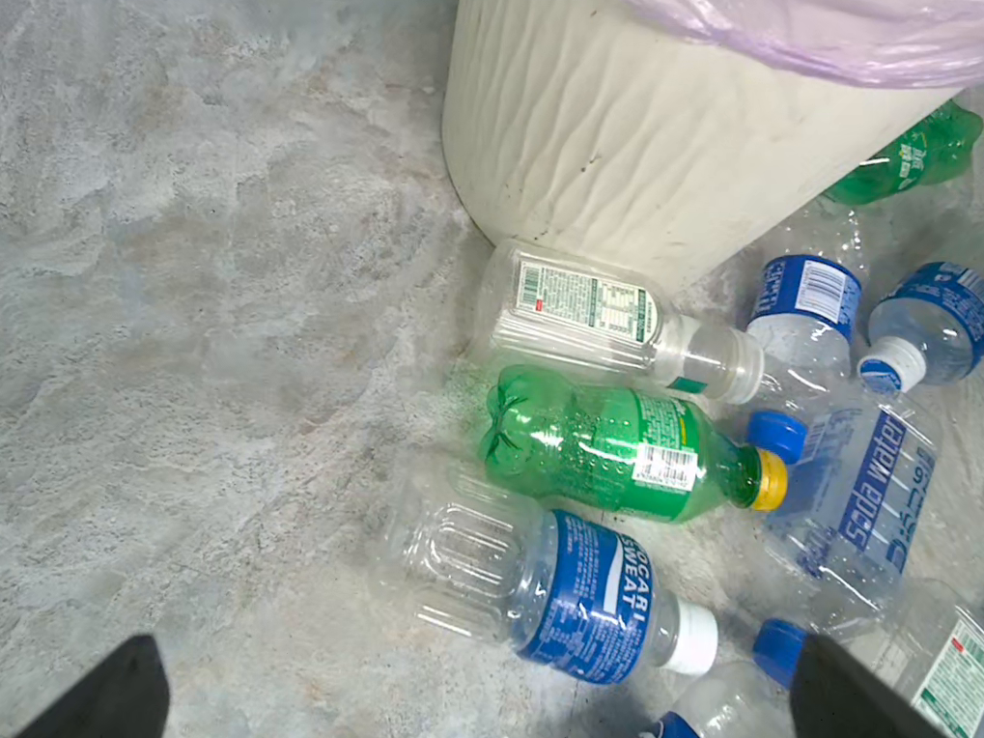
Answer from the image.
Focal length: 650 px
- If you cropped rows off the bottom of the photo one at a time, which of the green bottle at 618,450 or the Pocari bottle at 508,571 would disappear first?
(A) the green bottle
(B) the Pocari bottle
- B
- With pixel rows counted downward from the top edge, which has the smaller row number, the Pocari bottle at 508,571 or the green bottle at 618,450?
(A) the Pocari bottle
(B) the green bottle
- B
